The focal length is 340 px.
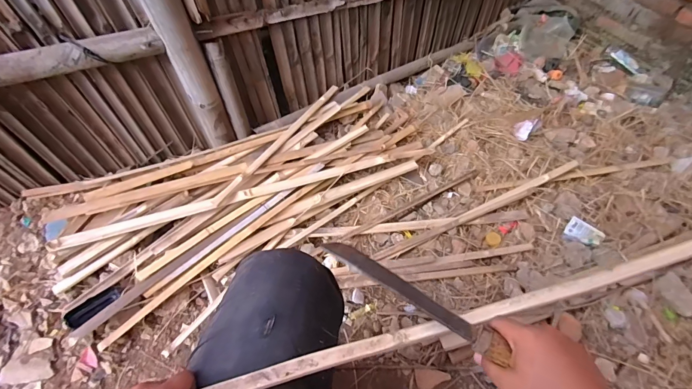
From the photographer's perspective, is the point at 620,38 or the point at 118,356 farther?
the point at 620,38

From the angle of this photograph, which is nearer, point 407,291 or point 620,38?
point 407,291

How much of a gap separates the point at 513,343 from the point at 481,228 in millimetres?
642

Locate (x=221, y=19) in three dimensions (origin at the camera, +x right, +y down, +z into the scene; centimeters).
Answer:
(-30.4, -42.5, 83.5)

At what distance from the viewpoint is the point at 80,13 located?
0.71m

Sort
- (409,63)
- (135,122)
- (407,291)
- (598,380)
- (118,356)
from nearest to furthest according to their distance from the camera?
(598,380)
(407,291)
(118,356)
(135,122)
(409,63)

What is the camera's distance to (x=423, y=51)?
4.317 feet

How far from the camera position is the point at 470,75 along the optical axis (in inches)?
51.13

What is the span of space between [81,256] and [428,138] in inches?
40.41

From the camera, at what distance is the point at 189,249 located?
33.31 inches

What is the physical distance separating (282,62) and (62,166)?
2.152ft

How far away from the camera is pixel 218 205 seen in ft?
2.94

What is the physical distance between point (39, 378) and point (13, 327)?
0.14 m

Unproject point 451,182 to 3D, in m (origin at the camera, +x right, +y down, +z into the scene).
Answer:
(0.324, -0.037, 1.050)

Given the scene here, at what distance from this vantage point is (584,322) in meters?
0.83

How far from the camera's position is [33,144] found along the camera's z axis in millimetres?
853

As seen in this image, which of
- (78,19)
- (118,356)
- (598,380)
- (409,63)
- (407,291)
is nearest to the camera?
(598,380)

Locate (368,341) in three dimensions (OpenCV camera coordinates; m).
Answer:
(0.028, 0.180, 0.420)

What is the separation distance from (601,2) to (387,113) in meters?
1.00

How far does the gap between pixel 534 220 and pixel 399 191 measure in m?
0.39

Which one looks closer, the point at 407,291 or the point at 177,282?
the point at 407,291

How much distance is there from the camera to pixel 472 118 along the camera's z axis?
3.892ft

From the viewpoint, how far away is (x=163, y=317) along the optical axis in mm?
829
